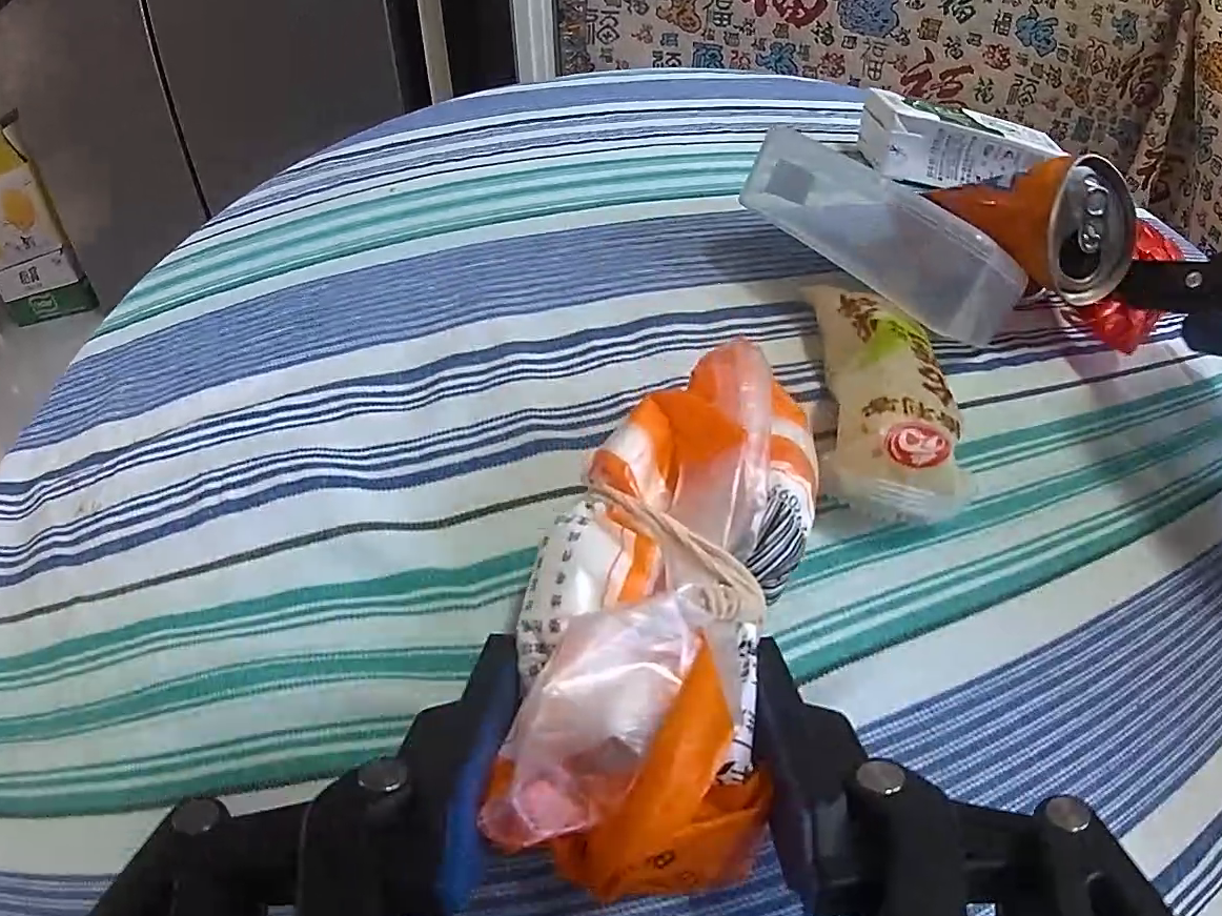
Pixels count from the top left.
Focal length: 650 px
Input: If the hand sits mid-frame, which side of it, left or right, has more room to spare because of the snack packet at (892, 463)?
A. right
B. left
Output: B. left
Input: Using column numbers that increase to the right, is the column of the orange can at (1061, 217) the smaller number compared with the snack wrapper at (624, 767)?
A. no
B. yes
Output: A. no
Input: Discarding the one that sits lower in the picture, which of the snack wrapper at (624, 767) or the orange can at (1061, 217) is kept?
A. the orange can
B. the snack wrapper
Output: A. the orange can
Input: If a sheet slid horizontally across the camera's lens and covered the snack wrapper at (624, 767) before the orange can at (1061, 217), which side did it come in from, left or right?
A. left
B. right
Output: A. left
